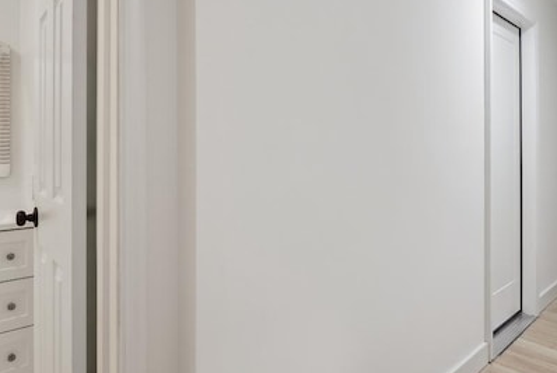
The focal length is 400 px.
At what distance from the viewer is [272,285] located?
1272 millimetres

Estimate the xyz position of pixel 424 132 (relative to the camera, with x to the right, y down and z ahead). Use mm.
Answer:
(698, -260, 1872)

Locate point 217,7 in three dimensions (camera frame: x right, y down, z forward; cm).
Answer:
(-17, -50, 107)

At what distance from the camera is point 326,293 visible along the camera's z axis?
145 centimetres

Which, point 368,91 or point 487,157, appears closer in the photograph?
point 368,91

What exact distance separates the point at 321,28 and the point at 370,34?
30 centimetres

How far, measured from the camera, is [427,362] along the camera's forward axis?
1.96 metres

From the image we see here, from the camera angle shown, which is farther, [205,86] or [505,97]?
[505,97]

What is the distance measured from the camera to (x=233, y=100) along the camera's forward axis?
1.13m

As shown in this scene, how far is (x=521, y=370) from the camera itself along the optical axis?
92.8 inches

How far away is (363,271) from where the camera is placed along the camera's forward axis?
159 cm

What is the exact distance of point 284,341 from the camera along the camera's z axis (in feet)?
4.33

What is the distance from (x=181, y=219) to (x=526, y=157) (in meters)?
2.89

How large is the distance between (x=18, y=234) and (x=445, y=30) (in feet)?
7.88

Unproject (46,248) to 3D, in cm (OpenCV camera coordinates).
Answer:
(-81, 21, 145)

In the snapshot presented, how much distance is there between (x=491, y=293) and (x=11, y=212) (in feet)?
9.47

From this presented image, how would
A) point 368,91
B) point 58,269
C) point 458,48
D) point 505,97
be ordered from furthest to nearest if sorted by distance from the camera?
point 505,97 → point 458,48 → point 368,91 → point 58,269

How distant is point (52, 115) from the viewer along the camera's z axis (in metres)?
1.33

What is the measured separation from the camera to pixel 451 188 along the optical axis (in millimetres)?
2065

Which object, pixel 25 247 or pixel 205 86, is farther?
pixel 25 247

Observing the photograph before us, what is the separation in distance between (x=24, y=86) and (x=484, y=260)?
9.53 feet

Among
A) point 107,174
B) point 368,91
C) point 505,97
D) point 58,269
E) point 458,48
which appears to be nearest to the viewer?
point 107,174

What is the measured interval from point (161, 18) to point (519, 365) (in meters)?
2.66
